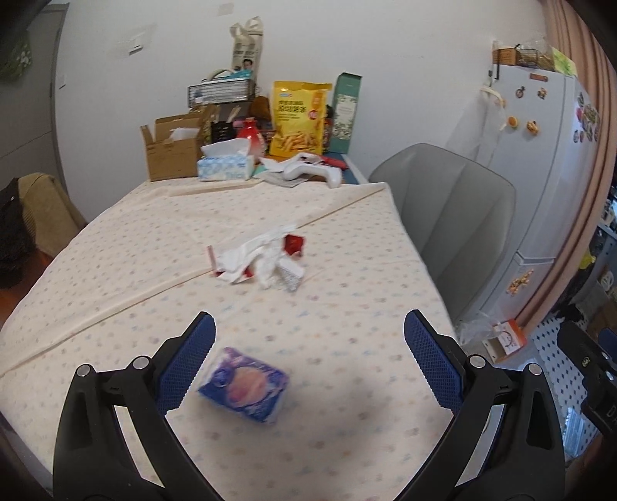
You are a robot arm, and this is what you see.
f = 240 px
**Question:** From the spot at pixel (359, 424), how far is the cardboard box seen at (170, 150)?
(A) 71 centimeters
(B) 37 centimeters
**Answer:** A

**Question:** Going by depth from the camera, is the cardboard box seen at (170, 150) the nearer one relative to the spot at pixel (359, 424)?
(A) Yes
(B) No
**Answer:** B

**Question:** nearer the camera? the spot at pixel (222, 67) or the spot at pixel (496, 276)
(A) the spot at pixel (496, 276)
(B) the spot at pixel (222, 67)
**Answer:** B

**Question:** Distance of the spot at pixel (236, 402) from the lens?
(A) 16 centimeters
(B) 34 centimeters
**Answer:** A

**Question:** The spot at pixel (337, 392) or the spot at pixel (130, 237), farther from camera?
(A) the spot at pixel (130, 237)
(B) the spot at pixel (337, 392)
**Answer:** A

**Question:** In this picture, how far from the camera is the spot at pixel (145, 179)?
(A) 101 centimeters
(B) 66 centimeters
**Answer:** A

